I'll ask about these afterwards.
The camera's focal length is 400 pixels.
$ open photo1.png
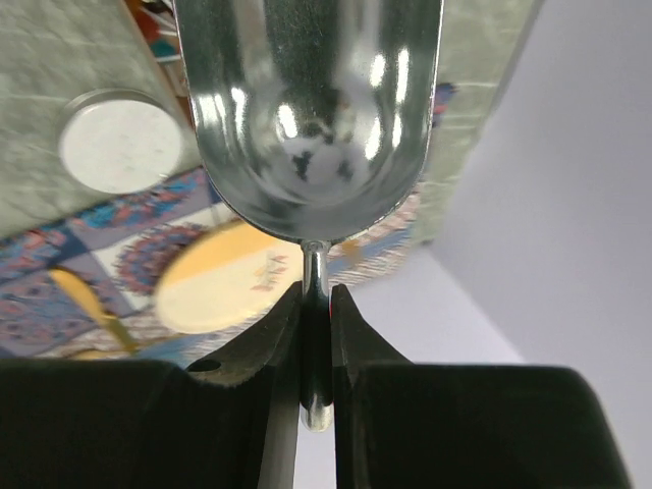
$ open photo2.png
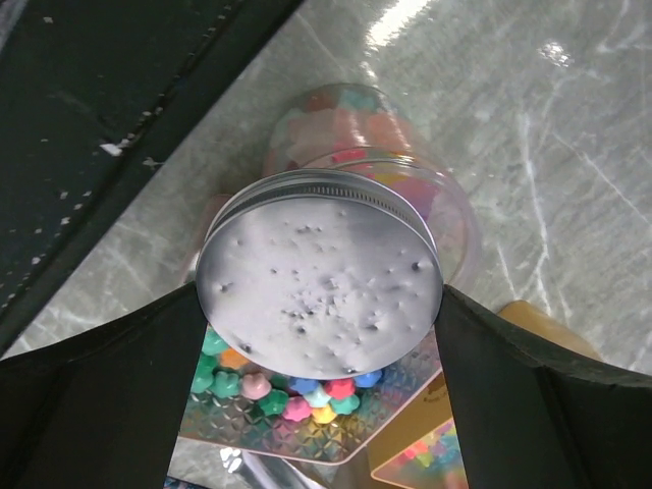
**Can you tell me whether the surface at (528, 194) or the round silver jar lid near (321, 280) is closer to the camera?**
the round silver jar lid near (321, 280)

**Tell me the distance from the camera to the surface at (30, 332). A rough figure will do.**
0.28 m

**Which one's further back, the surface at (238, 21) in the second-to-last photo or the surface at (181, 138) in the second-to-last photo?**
the surface at (181, 138) in the second-to-last photo

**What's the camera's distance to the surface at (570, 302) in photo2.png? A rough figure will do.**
0.31 m

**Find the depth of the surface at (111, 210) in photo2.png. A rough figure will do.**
0.23 m

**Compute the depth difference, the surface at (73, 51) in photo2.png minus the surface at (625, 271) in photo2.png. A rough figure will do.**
-0.11 m

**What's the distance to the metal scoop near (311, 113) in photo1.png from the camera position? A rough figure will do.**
0.12 m

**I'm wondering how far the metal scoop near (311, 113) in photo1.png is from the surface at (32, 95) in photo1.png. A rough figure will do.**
0.23 m

